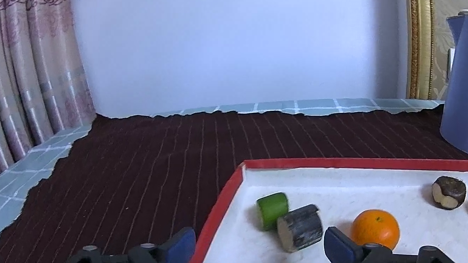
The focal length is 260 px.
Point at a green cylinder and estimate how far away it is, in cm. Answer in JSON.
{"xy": [272, 210], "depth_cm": 22.9}
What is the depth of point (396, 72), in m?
0.709
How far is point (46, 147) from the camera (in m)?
0.535
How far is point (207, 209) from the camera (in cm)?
28.3
